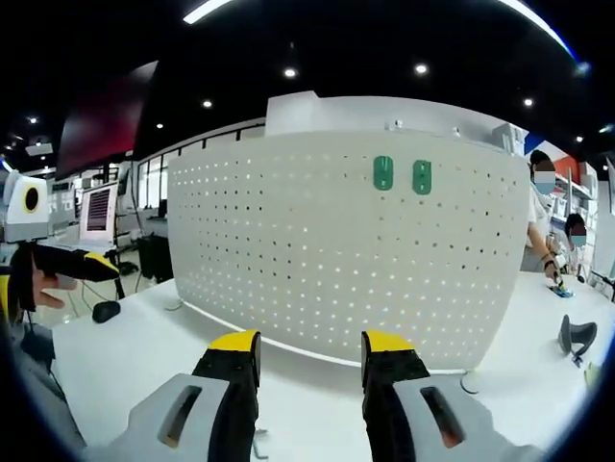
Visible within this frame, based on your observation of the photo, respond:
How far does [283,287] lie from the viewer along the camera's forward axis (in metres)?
0.32

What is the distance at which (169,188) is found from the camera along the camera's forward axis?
393 mm

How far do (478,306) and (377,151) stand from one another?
27.3 cm

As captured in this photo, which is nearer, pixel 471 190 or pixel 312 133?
pixel 471 190

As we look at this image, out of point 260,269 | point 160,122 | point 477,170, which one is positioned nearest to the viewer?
point 477,170

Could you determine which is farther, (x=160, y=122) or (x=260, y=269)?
(x=160, y=122)

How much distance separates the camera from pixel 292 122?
8.077 feet

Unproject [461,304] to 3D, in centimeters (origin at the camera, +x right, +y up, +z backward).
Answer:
(22.2, -9.8, -22.7)

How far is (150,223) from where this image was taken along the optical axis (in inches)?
83.69

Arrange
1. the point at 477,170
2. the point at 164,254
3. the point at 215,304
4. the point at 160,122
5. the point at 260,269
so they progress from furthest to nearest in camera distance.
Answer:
1. the point at 160,122
2. the point at 164,254
3. the point at 215,304
4. the point at 260,269
5. the point at 477,170

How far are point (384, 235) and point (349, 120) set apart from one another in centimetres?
272.6

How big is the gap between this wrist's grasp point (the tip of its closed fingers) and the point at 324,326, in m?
0.20

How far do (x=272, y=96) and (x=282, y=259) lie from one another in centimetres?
318.9

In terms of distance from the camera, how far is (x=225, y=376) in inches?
2.25

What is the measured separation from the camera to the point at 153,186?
4471 mm

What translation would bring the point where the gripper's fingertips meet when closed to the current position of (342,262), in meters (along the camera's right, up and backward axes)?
(0.033, 0.022, -0.152)

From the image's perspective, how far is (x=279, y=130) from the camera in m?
2.54

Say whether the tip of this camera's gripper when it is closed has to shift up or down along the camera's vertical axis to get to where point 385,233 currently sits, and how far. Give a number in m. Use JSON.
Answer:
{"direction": "up", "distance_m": 0.062}

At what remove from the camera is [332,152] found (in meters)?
0.26

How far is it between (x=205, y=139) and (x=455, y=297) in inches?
199.04

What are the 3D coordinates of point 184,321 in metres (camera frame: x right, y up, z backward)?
(-0.290, -0.193, -0.375)

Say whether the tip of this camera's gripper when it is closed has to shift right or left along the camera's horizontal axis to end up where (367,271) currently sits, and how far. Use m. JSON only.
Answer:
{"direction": "right", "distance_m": 0.067}

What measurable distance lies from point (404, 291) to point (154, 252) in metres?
2.58

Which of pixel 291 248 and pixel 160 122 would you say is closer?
pixel 291 248

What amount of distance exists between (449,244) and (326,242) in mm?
172

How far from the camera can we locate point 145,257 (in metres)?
1.91

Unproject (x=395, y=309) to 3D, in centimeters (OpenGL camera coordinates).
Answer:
(12.3, -10.3, -26.4)
